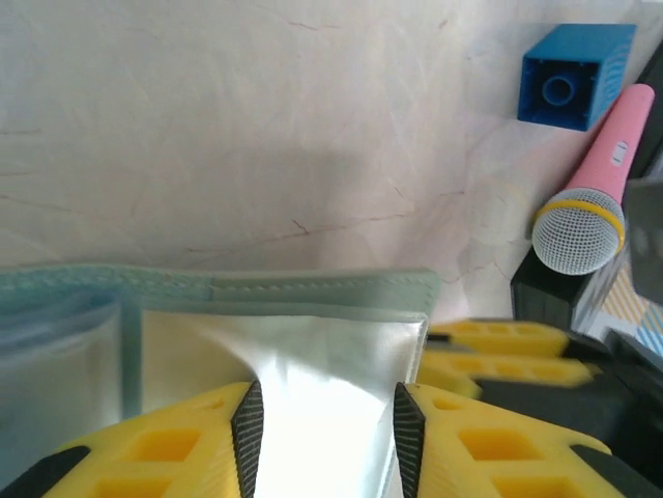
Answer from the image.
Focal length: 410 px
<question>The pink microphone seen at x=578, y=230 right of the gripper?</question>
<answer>Yep.</answer>
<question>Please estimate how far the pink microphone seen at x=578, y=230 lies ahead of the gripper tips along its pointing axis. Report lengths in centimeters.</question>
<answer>15.8 cm.</answer>
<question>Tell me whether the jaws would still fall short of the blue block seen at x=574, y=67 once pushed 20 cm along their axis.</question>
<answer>Nope.</answer>
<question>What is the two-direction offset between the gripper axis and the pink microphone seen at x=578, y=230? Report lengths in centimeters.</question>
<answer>Right 15.4 cm; down 2.5 cm.</answer>
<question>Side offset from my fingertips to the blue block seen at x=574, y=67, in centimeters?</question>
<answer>Right 10.5 cm.</answer>
